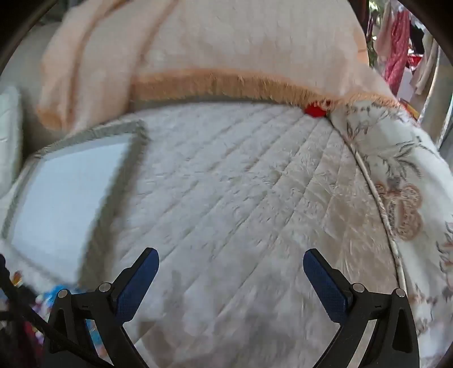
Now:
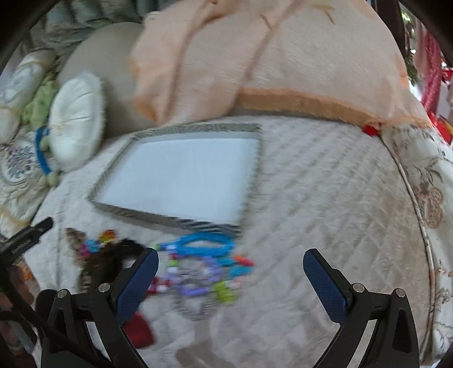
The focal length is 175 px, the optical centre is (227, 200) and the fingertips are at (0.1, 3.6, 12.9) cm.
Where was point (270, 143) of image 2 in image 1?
[158, 143]
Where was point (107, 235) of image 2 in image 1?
[15, 278]
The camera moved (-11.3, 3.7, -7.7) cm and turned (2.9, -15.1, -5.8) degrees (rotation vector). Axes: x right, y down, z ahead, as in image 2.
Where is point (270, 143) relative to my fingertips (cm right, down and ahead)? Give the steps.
Same point in image 1: (158, 143)
Lens distortion: too large to triangulate
Depth by eye ~ 33.3 cm
Right of the camera ~ 8.7 cm
Down from the camera ~ -11.7 cm
From the fingertips = (right, down, depth) - fingertips = (8.7, -11.7, 33.3) - (0.1, 3.6, 12.9) = (8.6, -15.3, 20.4) cm
Is that point where the fingertips would close? no
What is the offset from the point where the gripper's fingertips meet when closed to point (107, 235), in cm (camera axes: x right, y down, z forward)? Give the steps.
Same point in image 1: (15, 278)
Lens distortion: too large to triangulate
Depth by eye ~ 24.5 cm
Right of the camera ~ -20.6 cm
Down from the camera ~ 5.9 cm
From the fingertips = (right, down, depth) - fingertips = (-20.6, 5.9, 24.5) - (0.1, 3.6, 12.9) = (-20.7, 2.3, 11.6) cm
Is that point where the fingertips would close? no
